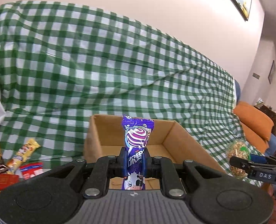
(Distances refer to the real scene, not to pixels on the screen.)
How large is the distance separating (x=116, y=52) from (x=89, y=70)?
13.0cm

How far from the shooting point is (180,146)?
0.428 meters

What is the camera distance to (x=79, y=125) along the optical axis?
461 mm

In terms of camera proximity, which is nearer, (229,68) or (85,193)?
(85,193)

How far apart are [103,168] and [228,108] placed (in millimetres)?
1310

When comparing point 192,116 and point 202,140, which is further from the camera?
point 192,116

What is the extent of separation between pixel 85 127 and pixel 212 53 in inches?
41.70

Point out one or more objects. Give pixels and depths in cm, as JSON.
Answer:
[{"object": "orange cushion", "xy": [253, 122], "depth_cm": 95.6}, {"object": "green checked cloth", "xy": [100, 74], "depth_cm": 51.7}, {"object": "purple candy packet", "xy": [138, 139], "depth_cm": 13.5}, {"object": "open cardboard box", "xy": [185, 141], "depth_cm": 41.6}]

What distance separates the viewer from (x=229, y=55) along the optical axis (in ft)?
3.604

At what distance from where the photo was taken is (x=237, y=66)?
1262 millimetres

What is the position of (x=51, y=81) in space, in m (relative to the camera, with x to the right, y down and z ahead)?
(-0.292, -0.105, 0.415)

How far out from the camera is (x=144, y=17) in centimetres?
62.1

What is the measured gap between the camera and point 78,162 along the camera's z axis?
8.7cm

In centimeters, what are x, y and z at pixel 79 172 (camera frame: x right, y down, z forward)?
(-3.5, 3.6, 7.5)

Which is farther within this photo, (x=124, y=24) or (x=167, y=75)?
(x=167, y=75)

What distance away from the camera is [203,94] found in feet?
2.681

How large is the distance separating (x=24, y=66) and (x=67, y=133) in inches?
10.89

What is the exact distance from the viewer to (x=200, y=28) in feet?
2.645
